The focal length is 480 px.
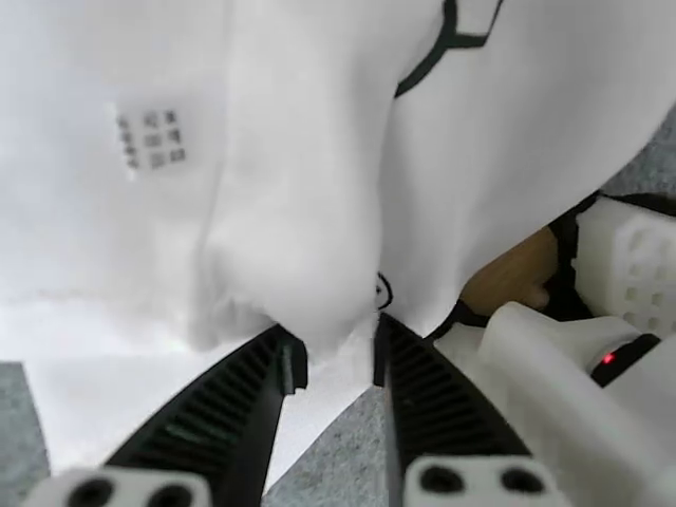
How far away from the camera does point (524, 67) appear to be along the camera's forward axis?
4.63 inches

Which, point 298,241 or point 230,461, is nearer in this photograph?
point 230,461

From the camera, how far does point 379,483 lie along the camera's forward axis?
0.558 ft

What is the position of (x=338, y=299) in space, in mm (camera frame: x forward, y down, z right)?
(124, 13, 3)

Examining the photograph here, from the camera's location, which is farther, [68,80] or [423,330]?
[423,330]

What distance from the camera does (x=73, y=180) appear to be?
4.30 inches

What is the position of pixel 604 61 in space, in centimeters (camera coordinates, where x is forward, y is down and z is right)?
(12.2, -4.7, 7.0)

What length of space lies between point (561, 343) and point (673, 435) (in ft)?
0.111

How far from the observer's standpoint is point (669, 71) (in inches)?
4.96

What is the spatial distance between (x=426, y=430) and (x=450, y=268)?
58 mm

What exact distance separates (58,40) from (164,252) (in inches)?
1.99

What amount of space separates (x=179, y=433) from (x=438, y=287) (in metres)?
0.081

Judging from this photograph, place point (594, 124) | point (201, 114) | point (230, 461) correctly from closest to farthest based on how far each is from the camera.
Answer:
point (230, 461) < point (201, 114) < point (594, 124)

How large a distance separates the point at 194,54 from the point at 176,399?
0.236 ft

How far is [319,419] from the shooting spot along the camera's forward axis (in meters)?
0.150

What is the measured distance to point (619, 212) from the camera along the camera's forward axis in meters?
0.137

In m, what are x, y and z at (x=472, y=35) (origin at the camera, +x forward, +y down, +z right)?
(0.110, -0.048, 0.033)

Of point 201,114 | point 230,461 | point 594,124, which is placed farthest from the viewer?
point 594,124

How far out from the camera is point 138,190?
0.372 ft

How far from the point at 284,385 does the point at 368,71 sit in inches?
2.93

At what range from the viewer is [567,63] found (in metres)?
0.120

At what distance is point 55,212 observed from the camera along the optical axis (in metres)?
0.111
